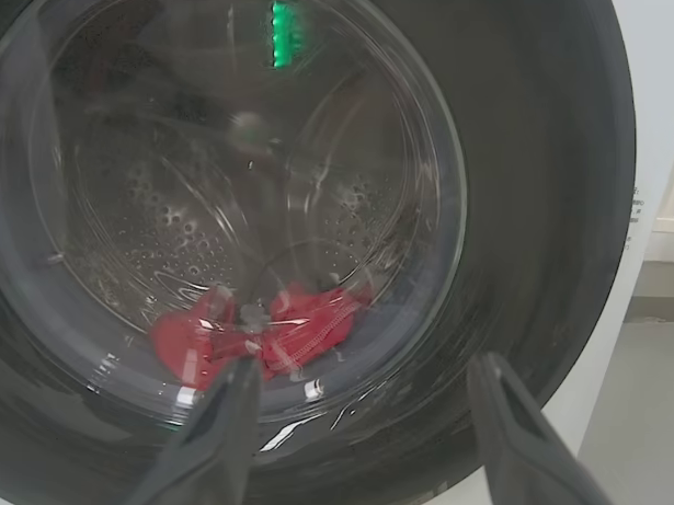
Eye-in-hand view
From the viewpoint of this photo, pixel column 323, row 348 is 431 mm away.
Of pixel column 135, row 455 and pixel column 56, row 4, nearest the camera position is pixel column 56, row 4.
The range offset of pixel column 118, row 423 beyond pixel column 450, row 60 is 80 mm.
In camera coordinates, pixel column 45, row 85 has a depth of 319 mm.
